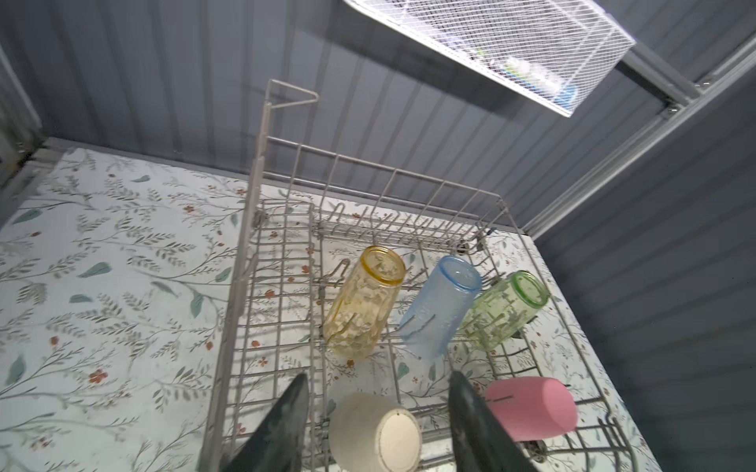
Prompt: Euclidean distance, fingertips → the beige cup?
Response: approx 0.191 meters

